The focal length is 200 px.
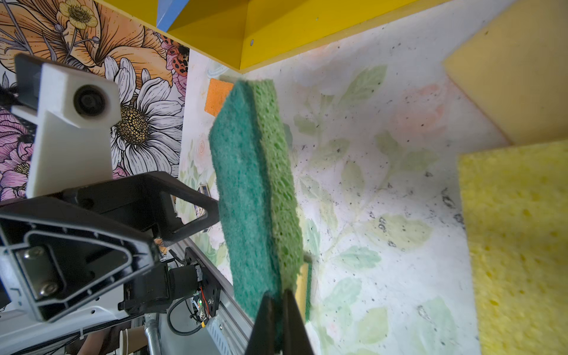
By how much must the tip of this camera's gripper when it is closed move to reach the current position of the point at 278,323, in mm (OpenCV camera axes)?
(1, -2, -18)

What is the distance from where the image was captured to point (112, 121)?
0.153m

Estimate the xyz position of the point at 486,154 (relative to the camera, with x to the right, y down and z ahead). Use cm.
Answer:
(11.4, -1.7, 10.8)

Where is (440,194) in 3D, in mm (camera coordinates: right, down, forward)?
(125, 5, 153)

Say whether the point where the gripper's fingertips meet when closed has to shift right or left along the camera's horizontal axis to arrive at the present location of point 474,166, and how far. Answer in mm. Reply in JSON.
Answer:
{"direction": "right", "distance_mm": 112}

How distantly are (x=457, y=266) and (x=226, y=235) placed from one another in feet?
0.550

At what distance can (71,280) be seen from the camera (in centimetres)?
11.3

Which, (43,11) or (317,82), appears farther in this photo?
(43,11)

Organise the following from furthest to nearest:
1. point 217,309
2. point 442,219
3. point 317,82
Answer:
point 217,309 → point 317,82 → point 442,219

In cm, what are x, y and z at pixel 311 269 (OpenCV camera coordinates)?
(3.9, 9.2, 24.1)

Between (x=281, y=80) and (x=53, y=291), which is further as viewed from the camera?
(x=281, y=80)

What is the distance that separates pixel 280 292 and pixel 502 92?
168 millimetres

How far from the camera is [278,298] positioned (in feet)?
0.273

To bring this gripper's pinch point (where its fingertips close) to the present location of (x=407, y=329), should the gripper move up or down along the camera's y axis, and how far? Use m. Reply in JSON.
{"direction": "down", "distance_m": 0.061}

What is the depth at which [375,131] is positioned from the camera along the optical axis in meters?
0.191

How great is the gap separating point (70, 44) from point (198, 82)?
304 millimetres

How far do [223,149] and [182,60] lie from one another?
0.710 metres

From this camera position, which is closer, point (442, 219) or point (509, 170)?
point (509, 170)

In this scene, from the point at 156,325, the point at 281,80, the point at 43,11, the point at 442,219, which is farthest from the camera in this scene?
the point at 156,325

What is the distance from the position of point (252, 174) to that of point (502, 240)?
5.50 inches

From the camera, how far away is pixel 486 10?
139mm

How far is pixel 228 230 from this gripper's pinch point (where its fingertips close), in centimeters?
4.7

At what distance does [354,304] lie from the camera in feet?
0.659

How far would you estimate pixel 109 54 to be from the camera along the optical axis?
53.7 cm

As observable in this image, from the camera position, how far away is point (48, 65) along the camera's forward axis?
0.117m

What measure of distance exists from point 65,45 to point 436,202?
0.797 m

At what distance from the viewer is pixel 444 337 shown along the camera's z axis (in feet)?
0.487
